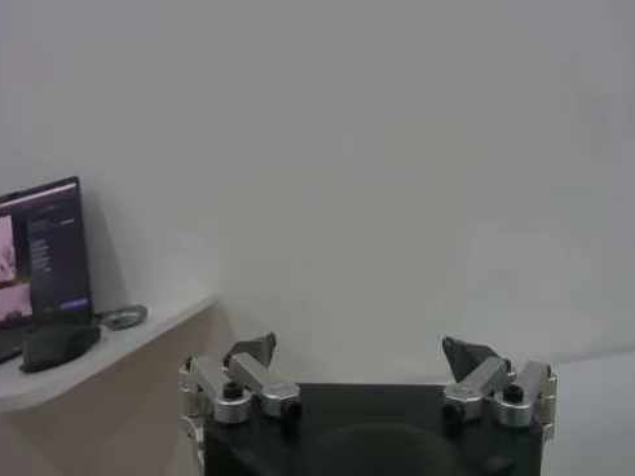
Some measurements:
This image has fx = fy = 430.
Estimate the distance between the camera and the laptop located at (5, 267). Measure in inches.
31.6 inches
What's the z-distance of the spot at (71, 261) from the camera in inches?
30.2 inches
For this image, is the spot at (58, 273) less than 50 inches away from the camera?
yes
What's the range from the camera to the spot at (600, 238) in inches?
22.8 inches
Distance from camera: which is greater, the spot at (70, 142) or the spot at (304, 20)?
the spot at (70, 142)
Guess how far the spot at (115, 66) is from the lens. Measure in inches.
29.3 inches
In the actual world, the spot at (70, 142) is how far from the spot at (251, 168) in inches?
13.9 inches
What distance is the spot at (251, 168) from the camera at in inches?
27.7 inches
